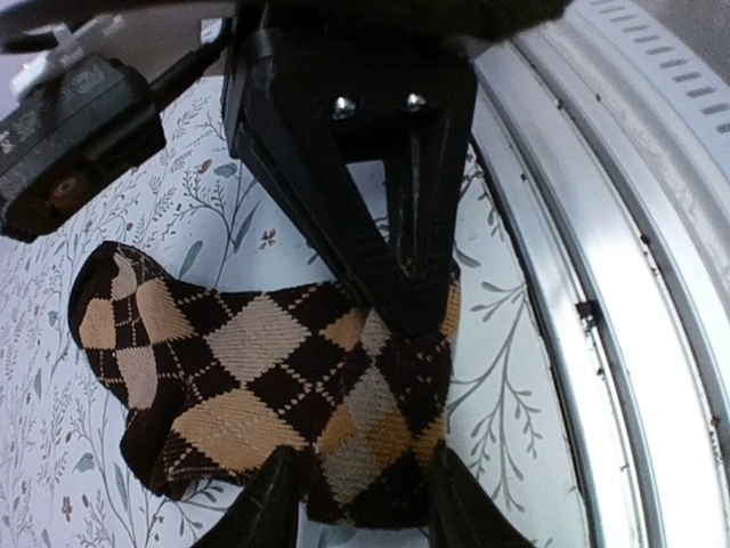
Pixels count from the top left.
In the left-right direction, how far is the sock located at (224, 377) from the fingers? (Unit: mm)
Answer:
54 mm to the left
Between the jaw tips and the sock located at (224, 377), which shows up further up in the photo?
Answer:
the sock located at (224, 377)
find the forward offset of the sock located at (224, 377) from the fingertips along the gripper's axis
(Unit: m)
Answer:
0.047 m
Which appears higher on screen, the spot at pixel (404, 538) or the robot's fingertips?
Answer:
the robot's fingertips
